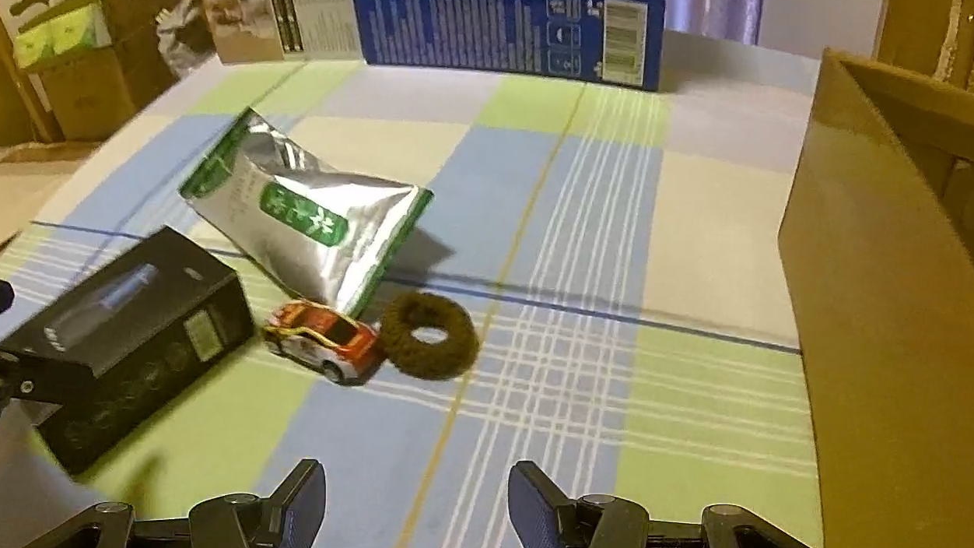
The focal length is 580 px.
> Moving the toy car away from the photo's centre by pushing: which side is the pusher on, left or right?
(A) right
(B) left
A
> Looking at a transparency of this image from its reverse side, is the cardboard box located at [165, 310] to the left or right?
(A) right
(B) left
A
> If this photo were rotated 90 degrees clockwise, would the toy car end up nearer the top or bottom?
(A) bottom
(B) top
B
